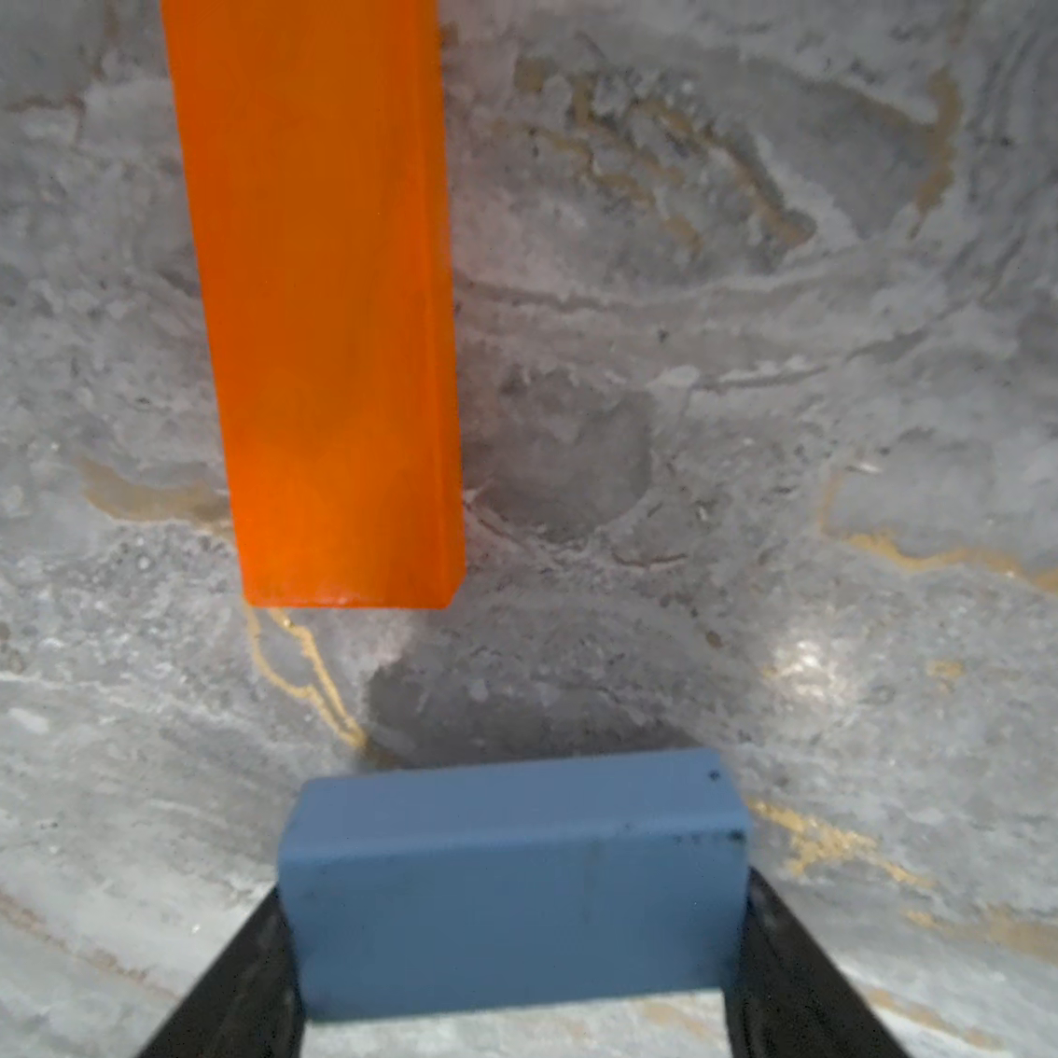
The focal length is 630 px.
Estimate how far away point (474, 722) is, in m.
0.102
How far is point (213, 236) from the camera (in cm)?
7.5
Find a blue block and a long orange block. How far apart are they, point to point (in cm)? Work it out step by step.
Blue block: pixel (513, 883), depth ~ 8.1 cm
Long orange block: pixel (308, 83), depth ~ 7.0 cm
Difference in the image plane ~ 9.1 cm
Depth difference = 8.1 - 7.0 = 1.1 cm
Straight-line distance = sqrt(difference in the image plane**2 + depth difference**2) = sqrt(9.1**2 + 1.1**2) = 9.2 cm
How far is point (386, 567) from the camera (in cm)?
8.2
